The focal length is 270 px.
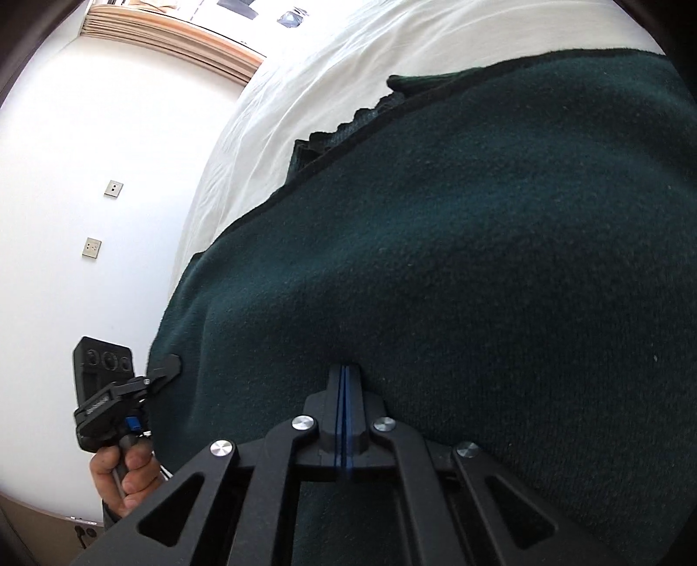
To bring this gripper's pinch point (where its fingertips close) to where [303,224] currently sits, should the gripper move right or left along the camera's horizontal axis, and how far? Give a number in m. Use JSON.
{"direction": "left", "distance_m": 0.027}

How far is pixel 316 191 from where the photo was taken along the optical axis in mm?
142

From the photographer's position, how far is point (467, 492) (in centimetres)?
4.9

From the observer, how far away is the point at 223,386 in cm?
16.0

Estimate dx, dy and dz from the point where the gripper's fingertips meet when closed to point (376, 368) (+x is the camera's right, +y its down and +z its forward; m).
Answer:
(0.009, -0.010, -0.029)

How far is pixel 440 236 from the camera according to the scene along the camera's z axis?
0.085 m

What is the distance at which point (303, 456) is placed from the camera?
0.068 metres

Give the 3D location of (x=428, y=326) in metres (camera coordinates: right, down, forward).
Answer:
(0.026, 0.009, 0.087)

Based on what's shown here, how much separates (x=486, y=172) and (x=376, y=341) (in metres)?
0.078

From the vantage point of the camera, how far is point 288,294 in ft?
0.431

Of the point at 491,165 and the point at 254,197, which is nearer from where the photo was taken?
the point at 491,165

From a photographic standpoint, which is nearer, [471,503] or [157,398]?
[471,503]

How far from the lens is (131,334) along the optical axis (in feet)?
2.850

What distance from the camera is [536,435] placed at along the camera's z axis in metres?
0.058

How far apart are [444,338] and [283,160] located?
23.6cm

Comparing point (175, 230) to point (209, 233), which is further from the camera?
point (175, 230)

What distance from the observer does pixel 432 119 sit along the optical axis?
0.321 feet

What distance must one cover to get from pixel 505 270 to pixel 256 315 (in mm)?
126

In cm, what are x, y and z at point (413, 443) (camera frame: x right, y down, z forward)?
(1.8, 4.1, 6.7)

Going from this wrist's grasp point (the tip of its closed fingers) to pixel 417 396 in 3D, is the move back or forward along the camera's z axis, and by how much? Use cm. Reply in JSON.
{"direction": "back", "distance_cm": 4.3}

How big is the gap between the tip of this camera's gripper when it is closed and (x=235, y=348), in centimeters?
7.8

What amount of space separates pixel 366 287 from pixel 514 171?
7.2cm

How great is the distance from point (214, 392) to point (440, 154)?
0.198m

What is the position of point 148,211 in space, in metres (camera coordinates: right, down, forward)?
(-1.005, -0.440, 0.987)

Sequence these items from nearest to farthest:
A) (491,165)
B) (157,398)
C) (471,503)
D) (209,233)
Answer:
(471,503), (491,165), (157,398), (209,233)

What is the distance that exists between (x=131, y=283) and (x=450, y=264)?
1314mm

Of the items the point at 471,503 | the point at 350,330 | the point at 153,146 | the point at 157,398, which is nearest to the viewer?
the point at 471,503
